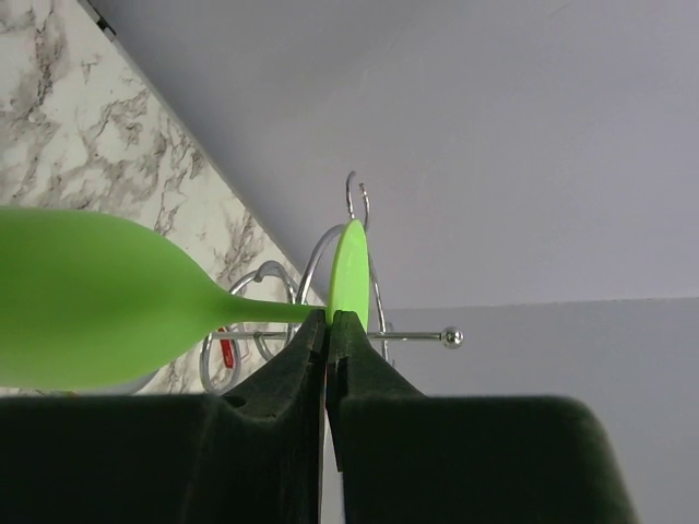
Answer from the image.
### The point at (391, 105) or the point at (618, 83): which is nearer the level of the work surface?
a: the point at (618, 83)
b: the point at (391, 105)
b

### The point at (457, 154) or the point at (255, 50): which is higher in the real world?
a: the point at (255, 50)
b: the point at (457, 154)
b

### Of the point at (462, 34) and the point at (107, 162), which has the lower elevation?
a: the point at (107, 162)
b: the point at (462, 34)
a

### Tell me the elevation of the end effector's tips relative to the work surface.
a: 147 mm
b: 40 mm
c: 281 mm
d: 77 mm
c

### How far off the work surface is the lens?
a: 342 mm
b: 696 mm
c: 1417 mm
a

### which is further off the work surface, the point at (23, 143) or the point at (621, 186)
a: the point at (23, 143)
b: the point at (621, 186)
b

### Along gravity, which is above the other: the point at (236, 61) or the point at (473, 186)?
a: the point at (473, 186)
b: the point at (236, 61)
a

